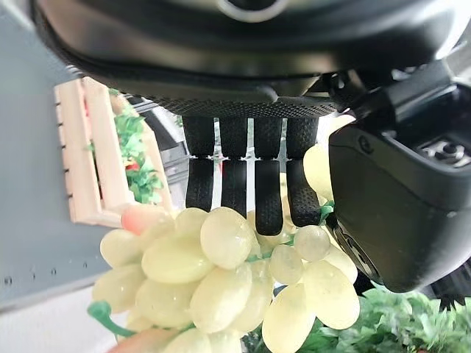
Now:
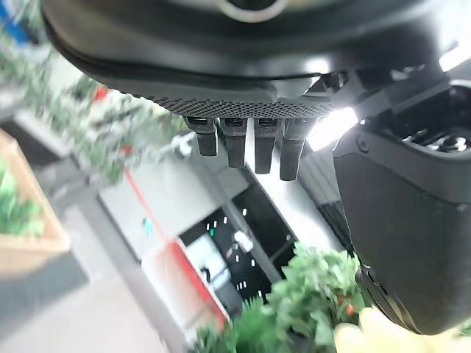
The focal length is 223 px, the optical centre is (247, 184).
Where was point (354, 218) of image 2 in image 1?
on the gripper
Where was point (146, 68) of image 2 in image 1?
on the gripper
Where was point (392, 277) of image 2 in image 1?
on the gripper
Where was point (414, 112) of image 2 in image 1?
on the gripper
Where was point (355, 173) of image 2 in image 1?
on the gripper
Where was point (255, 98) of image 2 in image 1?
on the gripper
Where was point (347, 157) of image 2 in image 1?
on the gripper
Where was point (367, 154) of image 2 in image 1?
on the gripper
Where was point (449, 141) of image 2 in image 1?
on the gripper
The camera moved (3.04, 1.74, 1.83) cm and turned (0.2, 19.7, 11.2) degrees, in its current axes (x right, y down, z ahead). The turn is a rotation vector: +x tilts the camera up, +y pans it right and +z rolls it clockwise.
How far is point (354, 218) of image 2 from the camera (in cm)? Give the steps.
Same point in image 1: it moves with the camera, so can't triangulate
Estimated depth ≈ 8.5 cm
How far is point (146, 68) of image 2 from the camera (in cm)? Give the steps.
Same point in image 1: it moves with the camera, so can't triangulate
Estimated depth ≈ 5.3 cm
